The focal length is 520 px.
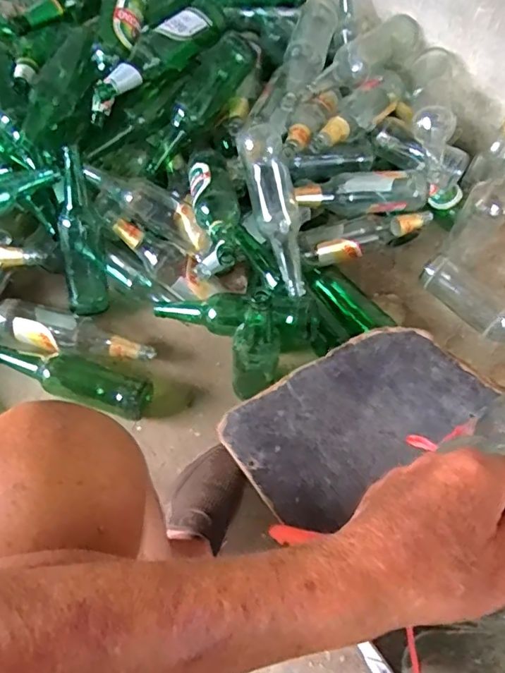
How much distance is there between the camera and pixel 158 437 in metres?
0.809

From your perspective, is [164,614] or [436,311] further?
[436,311]

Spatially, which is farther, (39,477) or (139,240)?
(139,240)

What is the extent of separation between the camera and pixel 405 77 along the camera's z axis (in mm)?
1006

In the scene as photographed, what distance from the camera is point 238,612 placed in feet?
0.688

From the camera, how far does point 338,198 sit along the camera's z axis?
0.869 meters

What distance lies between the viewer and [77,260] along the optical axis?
2.854 feet

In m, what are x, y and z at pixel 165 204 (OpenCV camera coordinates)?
(-0.157, -0.237, 0.934)

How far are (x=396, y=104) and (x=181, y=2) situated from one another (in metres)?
0.453

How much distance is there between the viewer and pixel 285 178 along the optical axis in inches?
33.02

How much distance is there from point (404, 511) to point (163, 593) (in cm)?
12.0

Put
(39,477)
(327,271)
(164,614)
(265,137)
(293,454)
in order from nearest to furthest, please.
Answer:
1. (164,614)
2. (39,477)
3. (293,454)
4. (265,137)
5. (327,271)

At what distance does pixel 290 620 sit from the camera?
0.691 ft

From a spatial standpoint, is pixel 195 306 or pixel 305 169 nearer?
pixel 195 306

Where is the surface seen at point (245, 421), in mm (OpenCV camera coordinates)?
(-8, 94, 573)

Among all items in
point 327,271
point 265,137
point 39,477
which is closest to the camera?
point 39,477

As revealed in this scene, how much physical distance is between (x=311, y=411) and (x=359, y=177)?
49.6cm

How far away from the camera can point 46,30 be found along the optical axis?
2.908ft

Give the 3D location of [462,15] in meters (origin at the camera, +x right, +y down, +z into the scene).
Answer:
(0.360, -0.552, 0.892)

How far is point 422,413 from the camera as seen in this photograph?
59.7cm

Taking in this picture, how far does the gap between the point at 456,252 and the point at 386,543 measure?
84.2 centimetres

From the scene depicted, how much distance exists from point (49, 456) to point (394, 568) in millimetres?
172

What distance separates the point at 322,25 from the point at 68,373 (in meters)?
0.789
